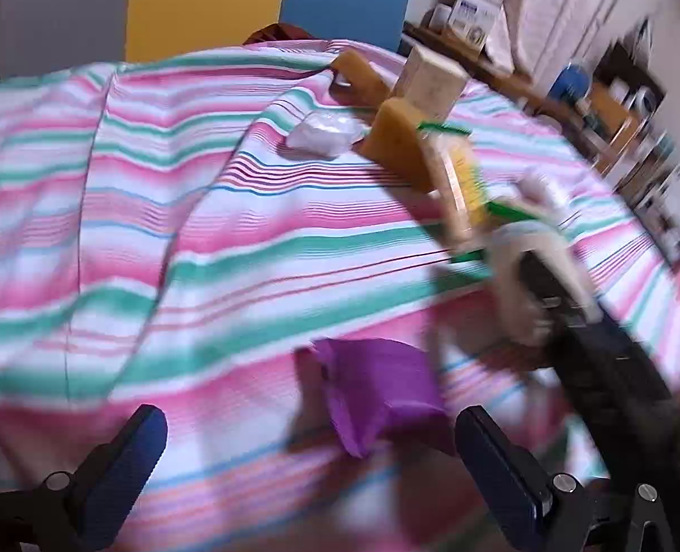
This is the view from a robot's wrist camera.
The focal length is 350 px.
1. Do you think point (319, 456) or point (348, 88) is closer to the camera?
Point (319, 456)
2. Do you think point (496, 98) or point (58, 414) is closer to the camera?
Point (58, 414)
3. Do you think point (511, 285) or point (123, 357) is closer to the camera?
Point (123, 357)
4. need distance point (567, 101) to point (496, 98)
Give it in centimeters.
126.3 cm
